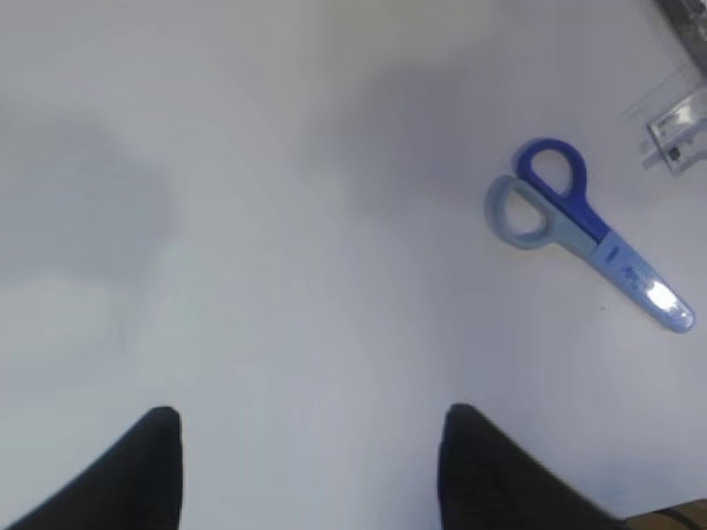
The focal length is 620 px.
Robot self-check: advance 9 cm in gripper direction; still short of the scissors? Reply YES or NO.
YES
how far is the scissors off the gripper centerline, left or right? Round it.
right 12 cm
